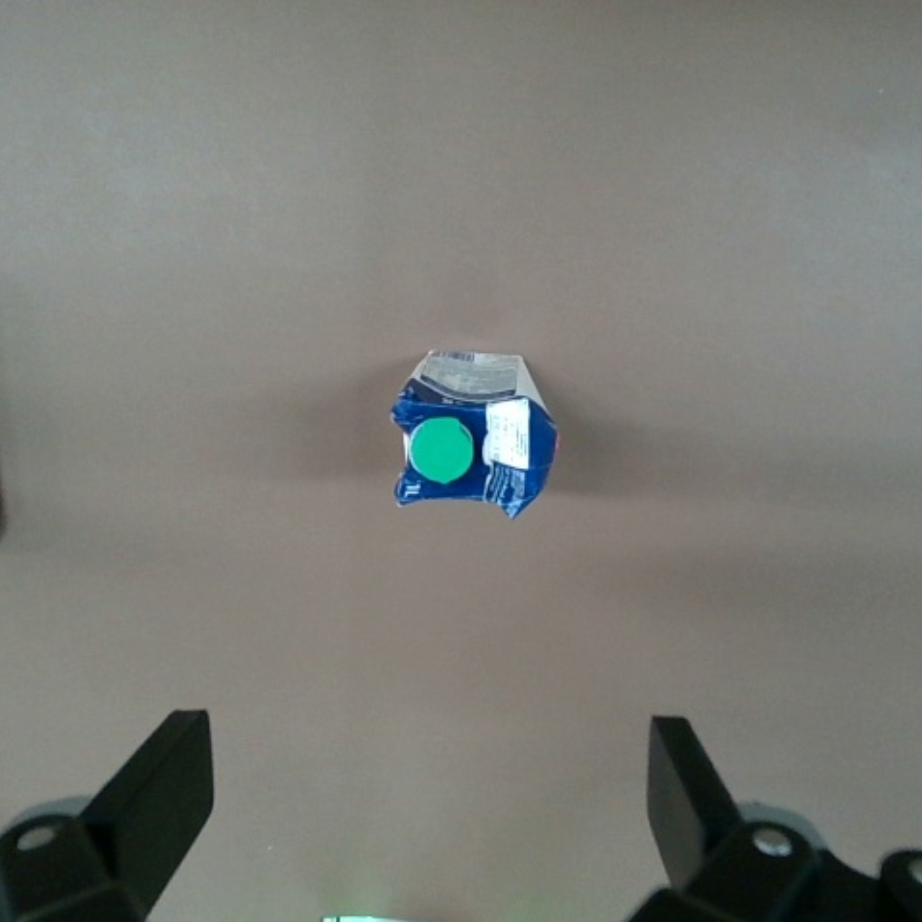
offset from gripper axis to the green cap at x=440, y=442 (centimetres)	left by 1.0, then up by 4.5
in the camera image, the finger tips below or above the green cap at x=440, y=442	below
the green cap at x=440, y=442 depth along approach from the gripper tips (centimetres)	21.9
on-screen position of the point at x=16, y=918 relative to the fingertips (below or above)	below
